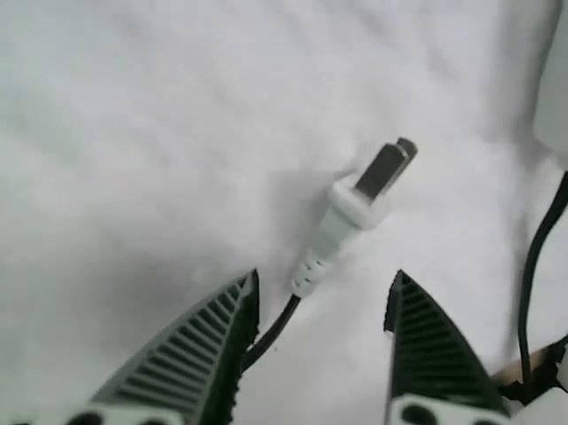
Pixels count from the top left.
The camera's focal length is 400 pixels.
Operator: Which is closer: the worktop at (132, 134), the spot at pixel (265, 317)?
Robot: The worktop at (132, 134)
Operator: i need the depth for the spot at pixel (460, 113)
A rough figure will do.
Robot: 11 centimeters
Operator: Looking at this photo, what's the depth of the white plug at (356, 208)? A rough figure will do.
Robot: 11 centimeters
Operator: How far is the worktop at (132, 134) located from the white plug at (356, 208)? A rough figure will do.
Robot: 6 centimeters
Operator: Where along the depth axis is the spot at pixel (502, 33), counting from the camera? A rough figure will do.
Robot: 10 centimeters
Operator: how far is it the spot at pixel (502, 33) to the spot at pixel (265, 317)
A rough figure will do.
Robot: 11 centimeters
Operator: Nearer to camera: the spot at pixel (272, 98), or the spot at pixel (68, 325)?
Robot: The spot at pixel (272, 98)
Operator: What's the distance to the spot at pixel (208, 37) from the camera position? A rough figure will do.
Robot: 9 centimeters
